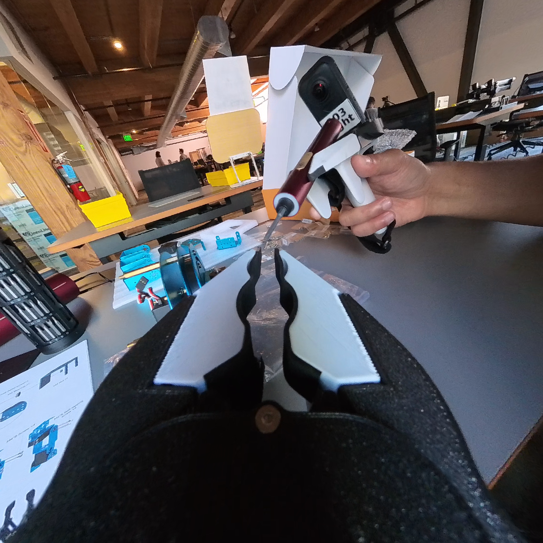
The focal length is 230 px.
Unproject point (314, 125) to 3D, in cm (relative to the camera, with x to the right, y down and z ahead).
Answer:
(12.5, -42.2, 65.9)

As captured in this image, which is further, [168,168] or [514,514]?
[168,168]

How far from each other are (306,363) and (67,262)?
4.60 meters

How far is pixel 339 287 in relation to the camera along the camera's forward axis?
0.966ft

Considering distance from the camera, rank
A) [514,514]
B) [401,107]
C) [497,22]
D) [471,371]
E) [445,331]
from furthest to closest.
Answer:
[497,22] > [401,107] > [445,331] > [471,371] > [514,514]

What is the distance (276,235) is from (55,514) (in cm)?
50.8

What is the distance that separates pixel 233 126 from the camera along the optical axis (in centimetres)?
128.0

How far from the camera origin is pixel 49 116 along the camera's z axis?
3409mm

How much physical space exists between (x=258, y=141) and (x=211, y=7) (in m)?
4.92

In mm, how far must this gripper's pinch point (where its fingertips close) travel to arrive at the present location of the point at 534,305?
266

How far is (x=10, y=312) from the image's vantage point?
0.975 ft

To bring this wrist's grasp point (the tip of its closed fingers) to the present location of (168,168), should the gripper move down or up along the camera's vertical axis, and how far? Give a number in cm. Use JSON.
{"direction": "up", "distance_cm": 86.2}

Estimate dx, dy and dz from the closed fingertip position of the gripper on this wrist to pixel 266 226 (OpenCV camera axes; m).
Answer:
(-0.014, -0.108, 0.466)

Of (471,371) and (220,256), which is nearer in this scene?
(471,371)

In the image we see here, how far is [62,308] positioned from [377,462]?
1.461ft

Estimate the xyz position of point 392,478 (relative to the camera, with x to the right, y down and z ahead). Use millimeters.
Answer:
(23, 39, 43)

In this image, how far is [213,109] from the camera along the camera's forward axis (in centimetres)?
118.1

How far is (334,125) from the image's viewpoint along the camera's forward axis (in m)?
0.24

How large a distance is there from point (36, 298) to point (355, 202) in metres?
0.43

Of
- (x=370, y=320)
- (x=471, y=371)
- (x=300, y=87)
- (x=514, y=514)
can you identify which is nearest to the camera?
(x=370, y=320)

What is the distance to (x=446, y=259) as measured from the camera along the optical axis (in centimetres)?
31.3

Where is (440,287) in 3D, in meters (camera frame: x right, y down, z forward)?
(0.200, 0.019, 0.269)

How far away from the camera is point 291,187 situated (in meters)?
0.16

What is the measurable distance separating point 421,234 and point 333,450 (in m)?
0.43

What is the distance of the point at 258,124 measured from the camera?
1.35 meters

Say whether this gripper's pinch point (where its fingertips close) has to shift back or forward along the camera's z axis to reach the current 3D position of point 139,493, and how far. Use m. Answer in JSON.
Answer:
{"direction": "back", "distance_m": 0.112}

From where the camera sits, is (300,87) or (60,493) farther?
(300,87)
